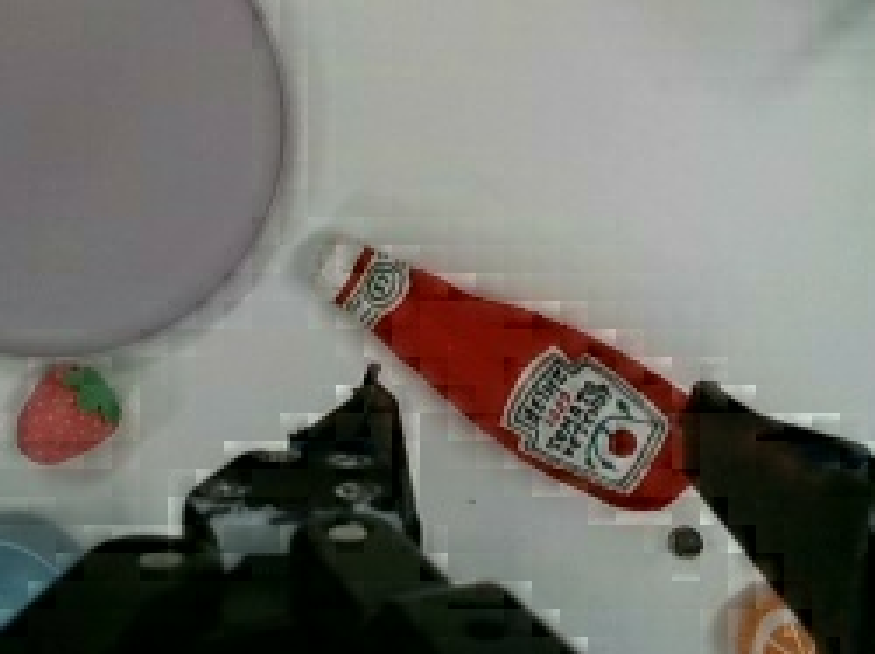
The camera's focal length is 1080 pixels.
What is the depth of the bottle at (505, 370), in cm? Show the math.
Actual size ≈ 6.2 cm
Edges: (479, 423), (535, 311)
Apparent size = √((535 − 479)² + (423 − 311)²) = 125 px
Depth = focal length × actual size / apparent size = 1080 × 6.2 / 125 = 53.6 cm
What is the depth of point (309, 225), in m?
0.559
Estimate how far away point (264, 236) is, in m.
0.558
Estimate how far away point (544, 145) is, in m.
0.564
